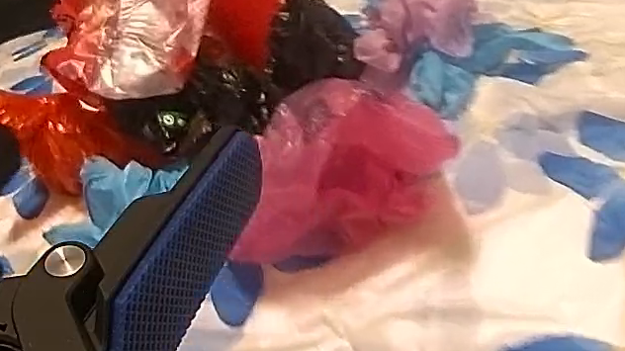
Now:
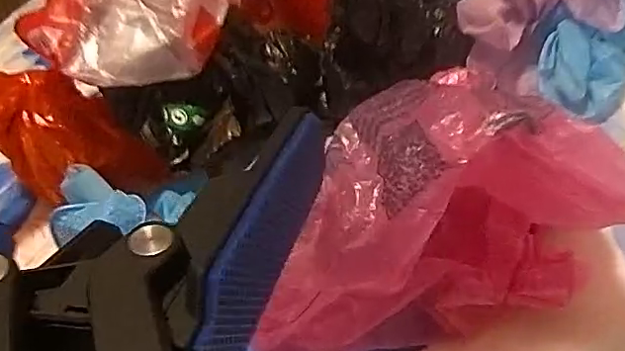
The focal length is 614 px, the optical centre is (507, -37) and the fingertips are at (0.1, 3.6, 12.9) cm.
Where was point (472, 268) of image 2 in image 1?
[358, 195]
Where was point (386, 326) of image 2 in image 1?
[307, 237]
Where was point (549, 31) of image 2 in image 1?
[417, 58]
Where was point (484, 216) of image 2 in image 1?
[365, 162]
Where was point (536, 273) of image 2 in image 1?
[399, 200]
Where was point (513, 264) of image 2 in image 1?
[384, 192]
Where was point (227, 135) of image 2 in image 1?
[202, 131]
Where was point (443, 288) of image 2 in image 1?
[341, 209]
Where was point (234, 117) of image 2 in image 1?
[206, 119]
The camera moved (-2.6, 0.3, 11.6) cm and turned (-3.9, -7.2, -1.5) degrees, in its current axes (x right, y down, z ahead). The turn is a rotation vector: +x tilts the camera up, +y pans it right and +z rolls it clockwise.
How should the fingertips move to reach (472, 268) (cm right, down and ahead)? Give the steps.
In image 1: (358, 195)
Lens distortion: large, but it has little effect on this depth
Without the rotation = (358, 195) rotated by (3.9, 7.2, 1.5) degrees = (435, 141)
Shift in y = 141 - 268 = -127 px
Pixels from centre = 141 - (-37) = 178 px
Depth = (focal length * move down - pixels from centre * move ahead) / shift = (614 * 0.3 - 178 * 11.6) / (-127) = (184.2 - 2064.8) / (-127) = -1880.6 / (-127) = 14.8 cm
Right of the camera ~ -0.9 cm
Down from the camera ~ 8.1 cm
Offset = (right, down, depth) - fingertips = (-0.9, 8.1, 14.8) - (0.1, 3.6, 12.9) = (-1.0, 4.5, 1.9) cm
Is that point where the fingertips would close? no
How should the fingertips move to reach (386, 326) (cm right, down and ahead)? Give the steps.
In image 1: (307, 237)
Lens distortion: large, but it has little effect on this depth
Without the rotation = (307, 237) rotated by (3.9, 7.2, 1.5) degrees = (387, 176)
Shift in y = 176 - 326 = -150 px
Pixels from centre = 176 - (-37) = 213 px
Depth = (focal length * move down - pixels from centre * move ahead) / shift = (614 * 0.3 - 213 * 11.6) / (-150) = (184.2 - 2470.8) / (-150) = -2286.6 / (-150) = 15.2 cm
Right of the camera ~ -3.5 cm
Down from the camera ~ 10.5 cm
Offset = (right, down, depth) - fingertips = (-3.5, 10.5, 15.2) - (0.1, 3.6, 12.9) = (-3.6, 6.9, 2.3) cm
Is that point where the fingertips would close? no
